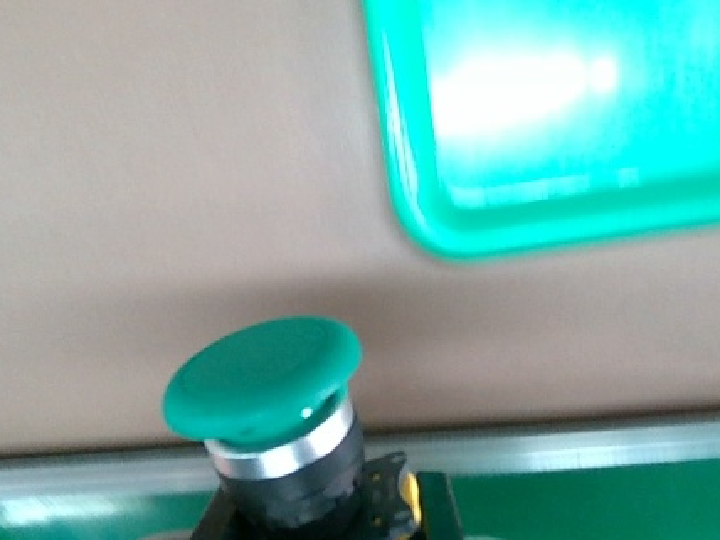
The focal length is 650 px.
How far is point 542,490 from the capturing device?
219 millimetres

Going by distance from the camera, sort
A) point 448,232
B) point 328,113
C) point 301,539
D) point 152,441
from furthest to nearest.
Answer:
point 152,441 → point 328,113 → point 448,232 → point 301,539

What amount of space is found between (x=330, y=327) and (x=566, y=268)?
15.7 cm

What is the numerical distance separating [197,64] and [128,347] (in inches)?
4.88

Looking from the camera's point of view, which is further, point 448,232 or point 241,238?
point 241,238

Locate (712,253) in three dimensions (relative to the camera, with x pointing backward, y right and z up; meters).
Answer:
(-0.261, 0.145, 0.007)

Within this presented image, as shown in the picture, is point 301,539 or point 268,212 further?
point 268,212

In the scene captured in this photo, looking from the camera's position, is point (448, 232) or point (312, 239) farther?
point (312, 239)

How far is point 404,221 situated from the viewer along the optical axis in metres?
0.247

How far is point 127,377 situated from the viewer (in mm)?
288

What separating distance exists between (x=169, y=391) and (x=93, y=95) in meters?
0.192

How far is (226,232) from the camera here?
0.277m

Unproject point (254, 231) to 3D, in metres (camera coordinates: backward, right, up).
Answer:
(-0.276, -0.044, 0.016)

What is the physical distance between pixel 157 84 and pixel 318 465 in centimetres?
20.7

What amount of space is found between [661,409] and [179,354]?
0.208 m

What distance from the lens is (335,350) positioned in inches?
5.07

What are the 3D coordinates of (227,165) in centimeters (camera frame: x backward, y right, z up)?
(-27.4, -5.5, 4.4)

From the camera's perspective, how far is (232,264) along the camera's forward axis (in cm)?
27.9

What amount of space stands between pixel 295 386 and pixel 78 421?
8.35 inches

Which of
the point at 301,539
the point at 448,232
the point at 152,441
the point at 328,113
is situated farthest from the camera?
the point at 152,441

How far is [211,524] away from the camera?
5.21 inches

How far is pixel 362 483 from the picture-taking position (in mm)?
135

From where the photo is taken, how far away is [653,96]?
0.258m
